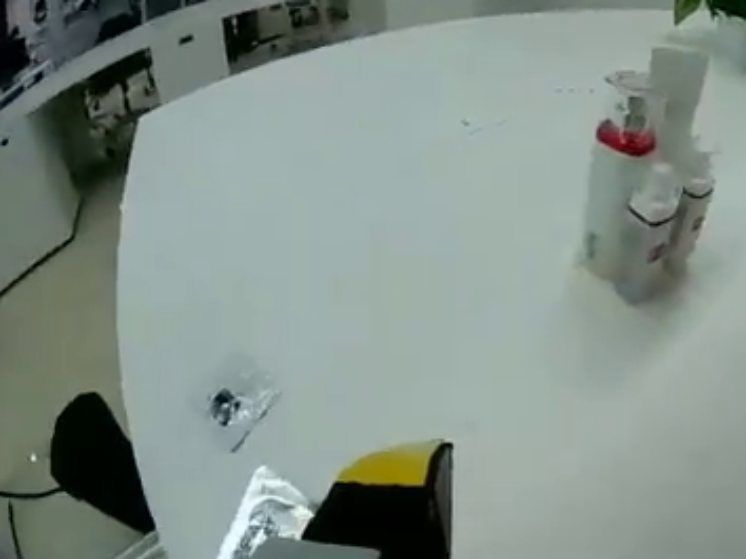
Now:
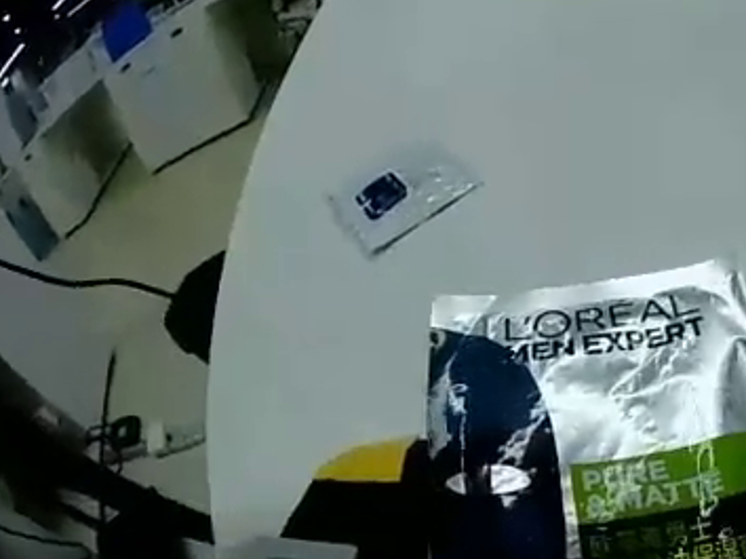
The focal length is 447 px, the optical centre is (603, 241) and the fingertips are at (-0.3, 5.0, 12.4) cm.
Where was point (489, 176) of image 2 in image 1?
[289, 380]
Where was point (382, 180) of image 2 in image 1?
[221, 394]
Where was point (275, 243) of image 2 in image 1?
[170, 443]
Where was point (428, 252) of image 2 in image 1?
[263, 449]
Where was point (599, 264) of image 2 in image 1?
[360, 439]
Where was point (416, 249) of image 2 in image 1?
[255, 448]
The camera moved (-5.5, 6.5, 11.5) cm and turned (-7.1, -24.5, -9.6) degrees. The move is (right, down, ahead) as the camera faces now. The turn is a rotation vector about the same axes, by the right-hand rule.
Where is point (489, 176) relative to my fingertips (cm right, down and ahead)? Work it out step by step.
In image 1: (289, 380)
Lens distortion: too large to triangulate
Depth: about 19.6 cm
Right of the camera: about -5.1 cm
Down from the camera: about -3.0 cm
Offset = (right, down, depth) - fingertips = (-5.1, -3.0, 19.6) - (-0.3, 5.0, 12.4) = (-4.8, -8.0, 7.2) cm
Between the fingers? no
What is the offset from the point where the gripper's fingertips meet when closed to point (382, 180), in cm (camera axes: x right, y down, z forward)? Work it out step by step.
In image 1: (221, 394)
Lens distortion: too large to triangulate
Depth: about 19.7 cm
Right of the camera: about -10.7 cm
Down from the camera: about -3.0 cm
Offset = (right, down, depth) - fingertips = (-10.7, -3.0, 19.7) - (-0.3, 5.0, 12.4) = (-10.4, -8.0, 7.3) cm
Between the fingers? no
